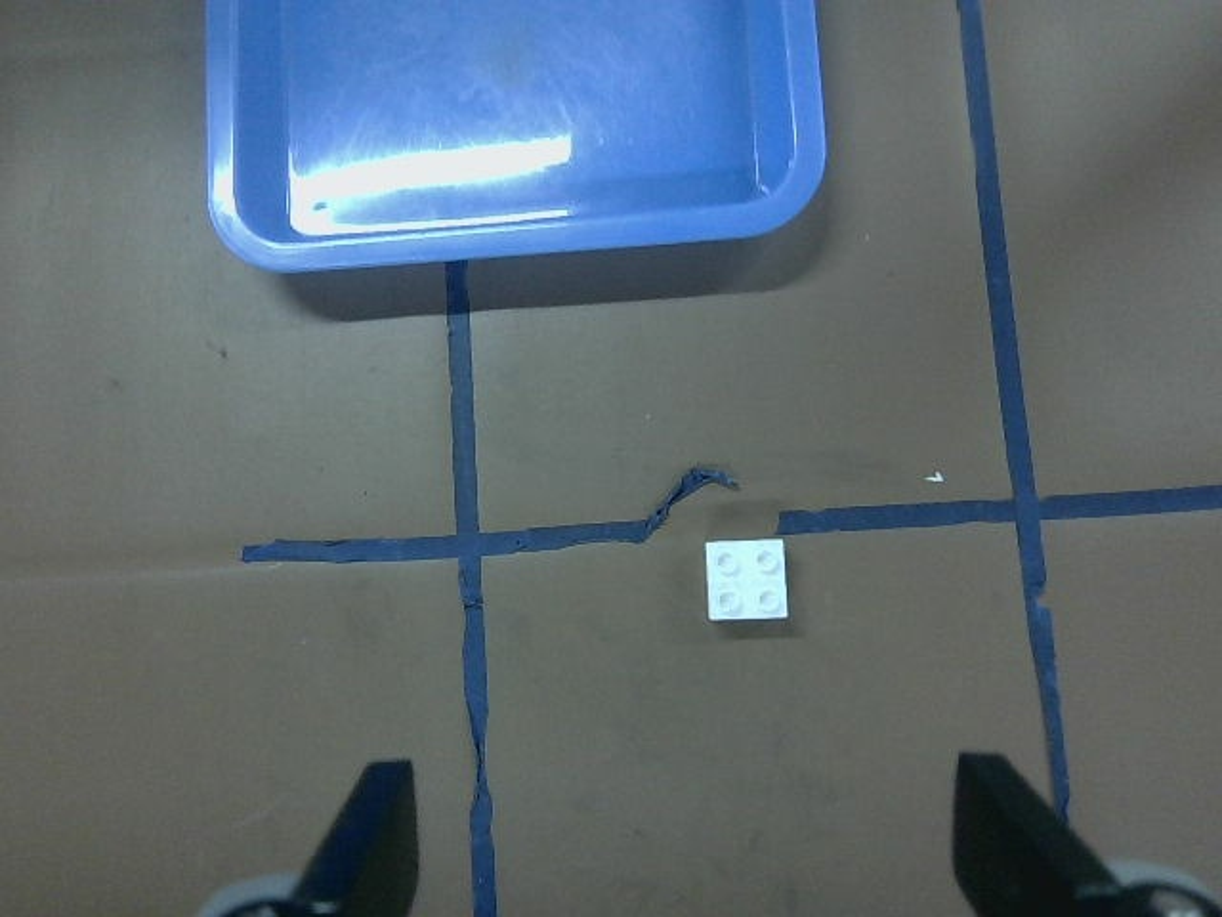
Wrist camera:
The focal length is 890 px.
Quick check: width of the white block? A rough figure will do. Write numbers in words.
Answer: Three centimetres
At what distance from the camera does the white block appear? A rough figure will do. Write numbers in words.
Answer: Thirty-six centimetres
